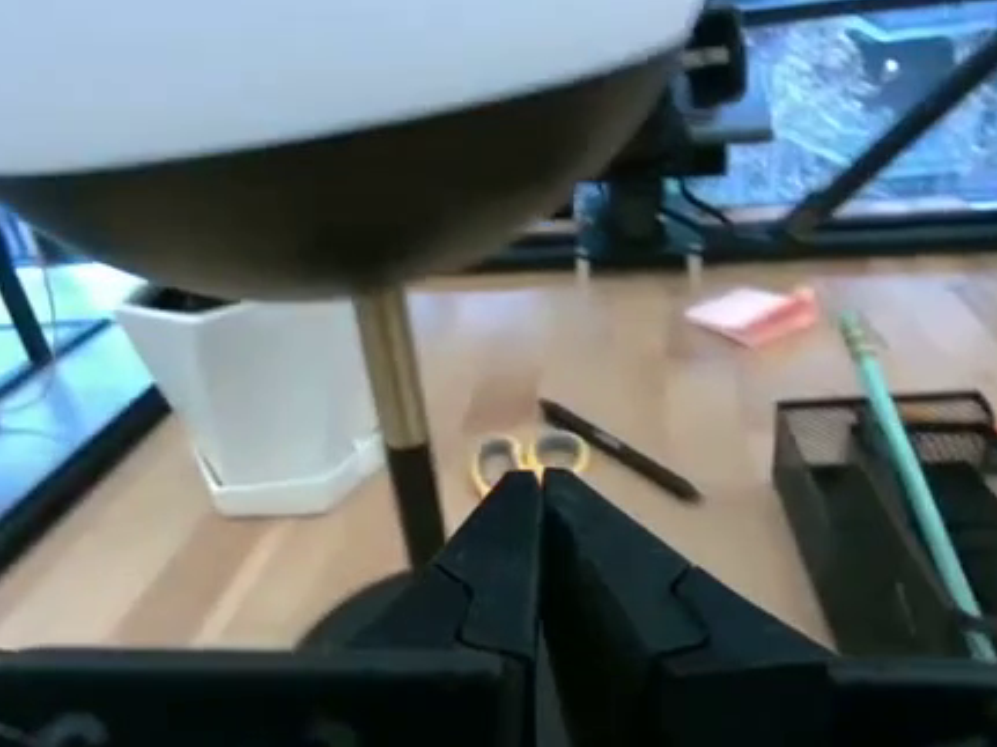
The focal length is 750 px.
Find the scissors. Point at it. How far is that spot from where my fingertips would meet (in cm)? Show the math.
Where the fingertips would meet: at (538, 507), depth: about 11.0 cm
Scissors: at (558, 449), depth: about 48.7 cm
Ahead = object depth - fingertip depth = 48.7 - 11.0 = 37.7 cm
Right of the fingertips: about 4.8 cm
Down from the fingertips: about 2.8 cm
Distance = sqrt(ahead^2 + right^2 + down^2) = sqrt(37.7^2 + 4.8^2 + 2.8^2) = 38.1 cm
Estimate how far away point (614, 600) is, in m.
0.07
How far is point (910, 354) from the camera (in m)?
0.54
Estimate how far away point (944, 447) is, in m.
0.41
